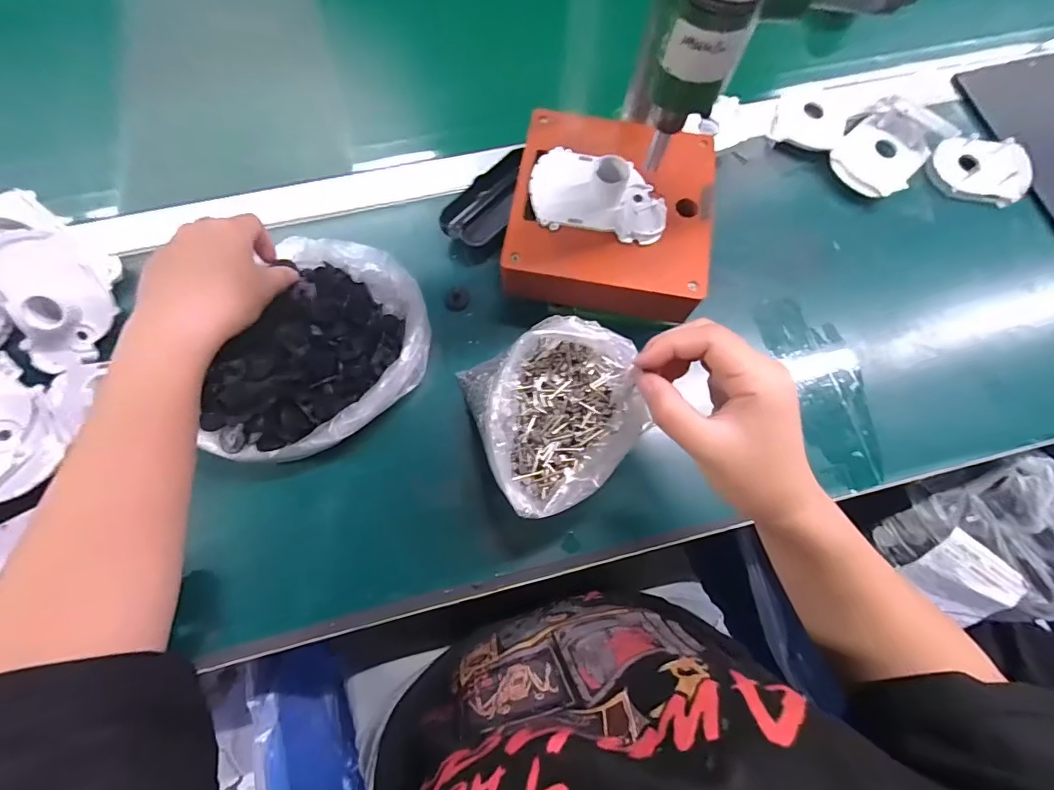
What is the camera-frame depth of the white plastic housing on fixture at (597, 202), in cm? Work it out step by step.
Edge pixels: (528, 183), (666, 208)
Real span across the view: about 10.4 cm
Apparent span = sqrt((666 - 528)^2 + (208 - 183)^2) = 140 px
Focal length: about 470 px
Depth = focal length * real span / apparent span = 470 * 10.4 / 140 = 34.9 cm
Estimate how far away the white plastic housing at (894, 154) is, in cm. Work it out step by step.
Edge pixels: (929, 109), (850, 189)
Real span across the view: about 10.5 cm
Apparent span = sqrt((929 - 850)^2 + (189 - 109)^2) = 112 px
Depth = focal length * real span / apparent span = 470 * 10.5 / 112 = 44.1 cm
